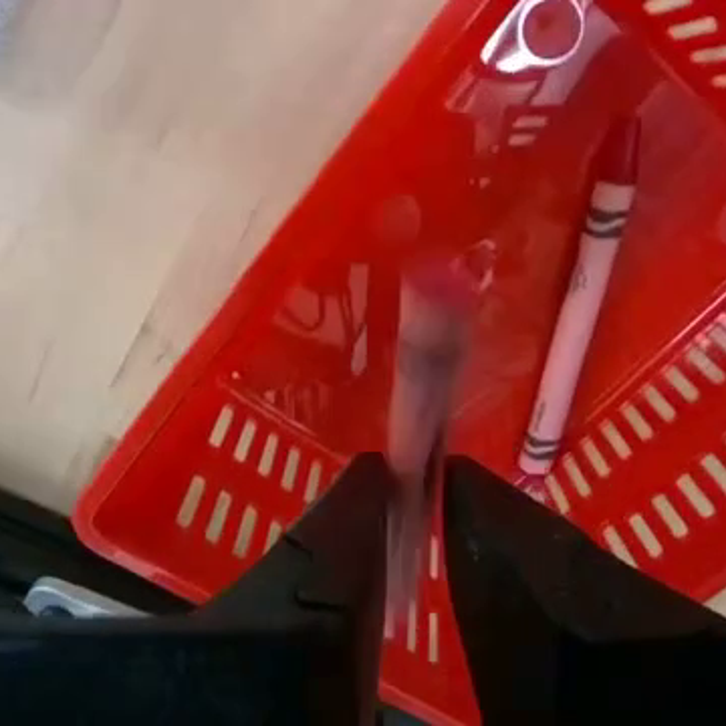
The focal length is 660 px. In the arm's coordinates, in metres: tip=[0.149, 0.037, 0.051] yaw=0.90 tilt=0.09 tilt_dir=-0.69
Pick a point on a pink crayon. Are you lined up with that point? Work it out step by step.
Pink crayon: pixel (618, 158)
Where the gripper would land: (417, 483)
Offset right in the image ≈ 0.047 m
Offset up in the image ≈ 0.045 m
Image right, in the arm's axes = (cos(yaw), sin(yaw)) = (cos(0.90), sin(0.90)) = (0.622, 0.783)
Image up, in the arm's axes = (-sin(yaw), cos(yaw)) = (-0.783, 0.622)
Move = offset right · image right + offset up · image up = 0.047 · (0.622, 0.783) + 0.045 · (-0.783, 0.622) = (-0.006, 0.065) m
Goal = tip + move = (0.149, 0.037) + (-0.006, 0.065) = (0.143, 0.102) m
Distance to move = √((-0.006)² + 0.065²) = 0.065 m
Lined up (within 0.02 m)? 0.065 ≥ 0.02, so no
